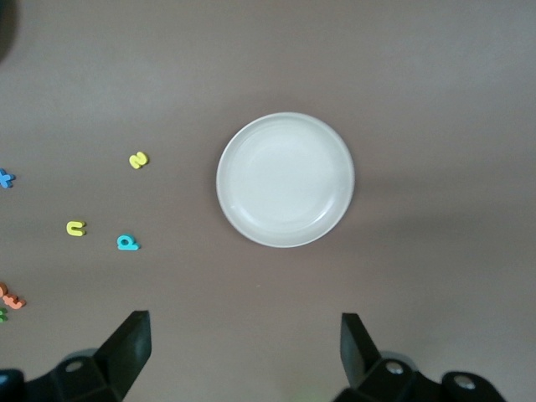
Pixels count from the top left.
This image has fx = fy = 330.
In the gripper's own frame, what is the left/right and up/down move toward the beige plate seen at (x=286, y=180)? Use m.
0.038 m right, 0.054 m up

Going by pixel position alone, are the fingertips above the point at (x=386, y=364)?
Yes

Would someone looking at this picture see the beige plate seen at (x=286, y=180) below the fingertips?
No

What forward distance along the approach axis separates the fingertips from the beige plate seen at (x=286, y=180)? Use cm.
Approximately 33.3 cm

